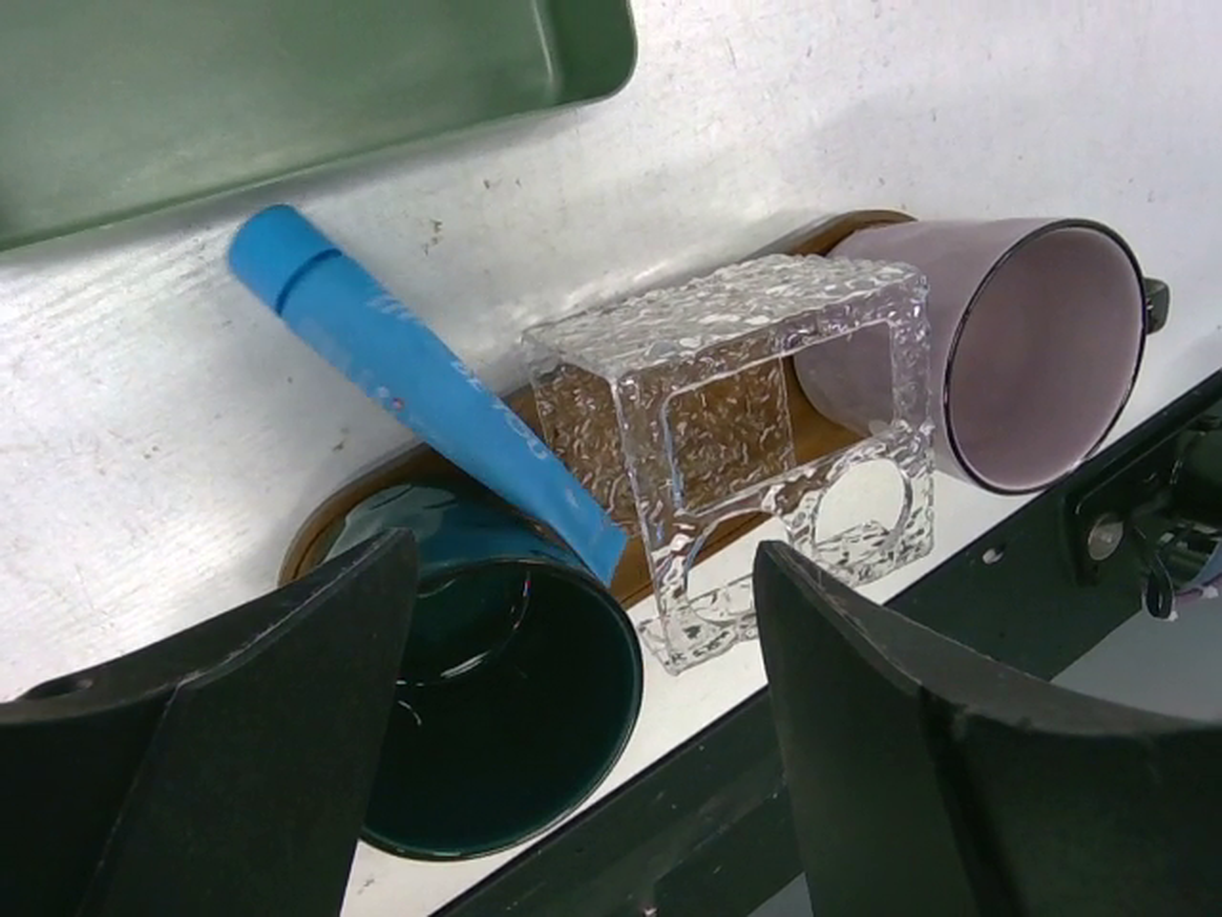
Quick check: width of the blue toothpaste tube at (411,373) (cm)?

2.4 centimetres.

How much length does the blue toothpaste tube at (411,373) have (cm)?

15.1 centimetres.

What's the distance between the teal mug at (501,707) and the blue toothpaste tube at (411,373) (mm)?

117 millimetres.

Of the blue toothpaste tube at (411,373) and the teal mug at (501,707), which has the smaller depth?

The blue toothpaste tube.

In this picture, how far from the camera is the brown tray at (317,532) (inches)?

9.7 inches.

